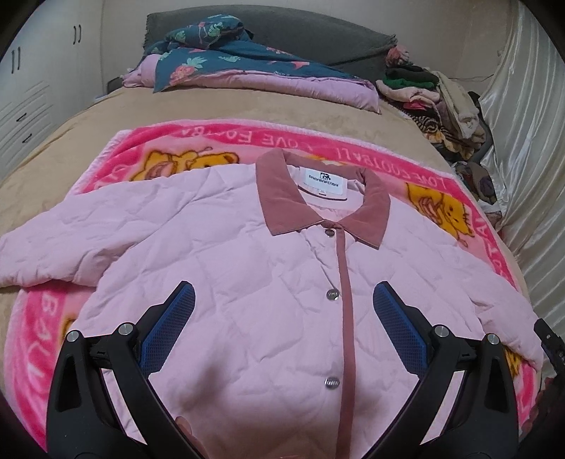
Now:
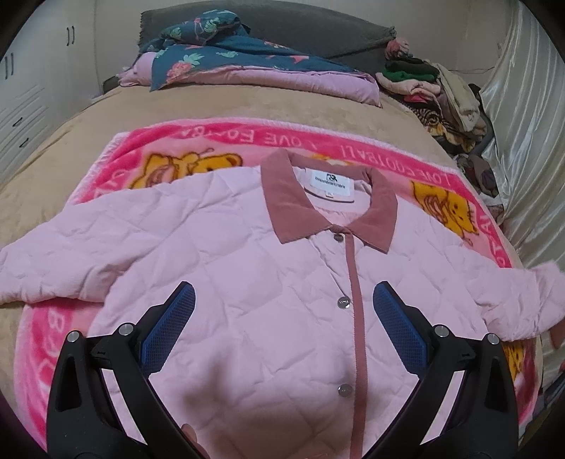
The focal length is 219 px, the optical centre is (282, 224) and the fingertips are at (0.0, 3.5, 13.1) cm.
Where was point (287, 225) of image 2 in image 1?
[279, 219]
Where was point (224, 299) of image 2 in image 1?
[214, 286]
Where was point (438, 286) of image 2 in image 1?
[432, 283]
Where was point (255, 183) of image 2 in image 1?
[250, 179]
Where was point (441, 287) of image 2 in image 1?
[434, 284]
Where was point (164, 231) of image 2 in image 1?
[160, 220]
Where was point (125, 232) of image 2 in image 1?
[122, 220]
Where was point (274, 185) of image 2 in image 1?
[268, 181]
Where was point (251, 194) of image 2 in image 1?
[245, 189]
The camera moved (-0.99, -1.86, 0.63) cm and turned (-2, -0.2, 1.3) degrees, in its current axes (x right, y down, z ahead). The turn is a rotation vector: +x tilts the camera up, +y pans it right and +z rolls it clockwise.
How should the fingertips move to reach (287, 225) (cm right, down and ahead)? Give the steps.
Match in image 1: (279, 219)
Lens distortion: small
With the camera's turn undone = (279, 219) rotated by (2, 0.2, -1.3) degrees = (280, 211)
Parallax in y = 211 - 225 = -14 px
Pixels from centre = 211 - 224 = -13 px
Depth = (focal length * move down - pixels from centre * move ahead) / parallax = (219 * (-1.86) - (-13) * 0.63) / (-14) = (-407.34 - (-8.19)) / (-14) = -399.15 / (-14) = 28.5 cm
Right of the camera = (x - centre x) * depth / focal length = (287 - 282) * 28.5 / 219 = 0.7 cm
Down from the camera = (y - centre y) * depth / focal length = (225 - 224) * 28.5 / 219 = 0.1 cm
Offset = (right, down, depth) - fingertips = (0.7, 0.1, 28.5) - (0.0, 3.5, 13.1) = (0.7, -3.4, 15.4) cm
Between the fingers? no
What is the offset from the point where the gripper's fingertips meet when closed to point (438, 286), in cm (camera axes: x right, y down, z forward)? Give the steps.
Match in image 1: (432, 283)
Lens distortion: too large to triangulate
Estimated depth: about 24.6 cm
Right of the camera: about 22.5 cm
Down from the camera: about 8.8 cm
Offset = (right, down, depth) - fingertips = (22.5, 8.8, 24.6) - (0.0, 3.5, 13.1) = (22.5, 5.3, 11.5) cm
Between the fingers? no
